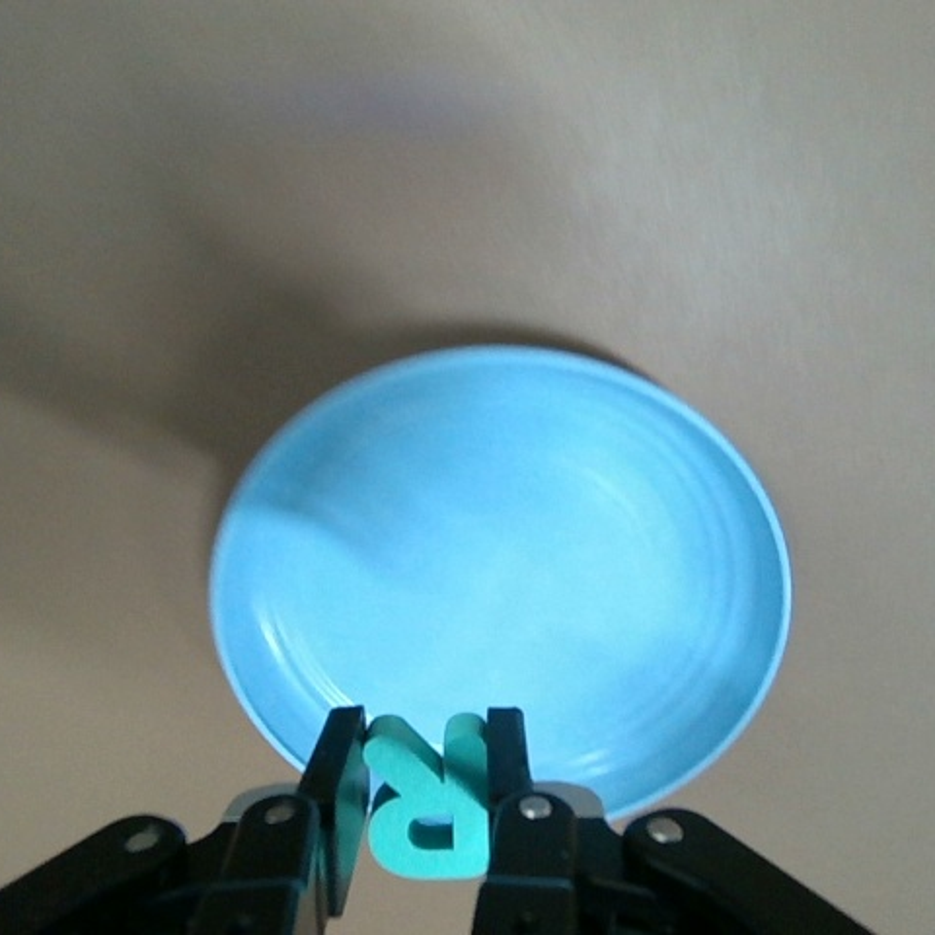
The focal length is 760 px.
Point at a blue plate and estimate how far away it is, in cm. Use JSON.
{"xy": [507, 526], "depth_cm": 26.0}
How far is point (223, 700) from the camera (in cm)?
29.7
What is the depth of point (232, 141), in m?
0.22
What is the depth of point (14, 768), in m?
0.31
